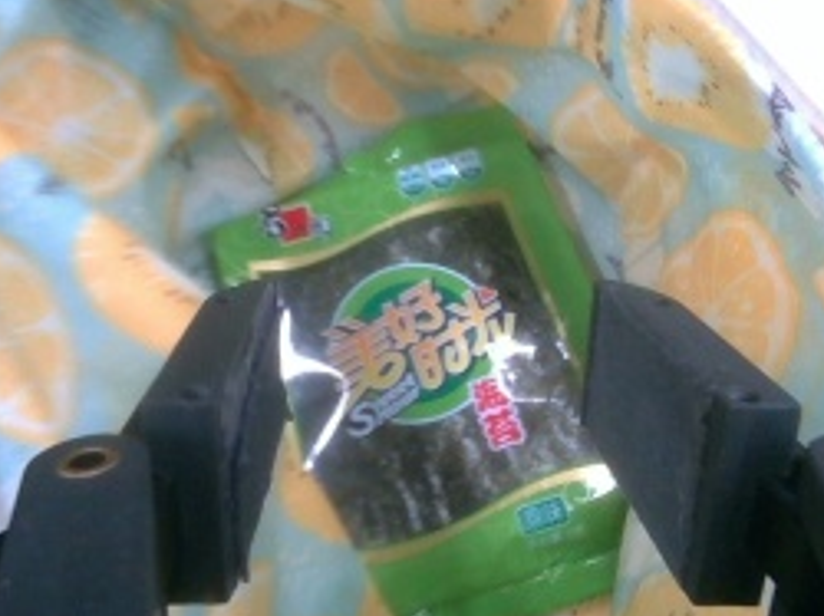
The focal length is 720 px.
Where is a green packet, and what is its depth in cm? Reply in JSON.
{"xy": [420, 252], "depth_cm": 22.0}
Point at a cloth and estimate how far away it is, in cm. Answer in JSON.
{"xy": [166, 44], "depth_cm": 19.8}
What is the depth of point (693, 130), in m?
0.159
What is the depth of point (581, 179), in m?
0.212
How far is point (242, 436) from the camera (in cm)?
7.8
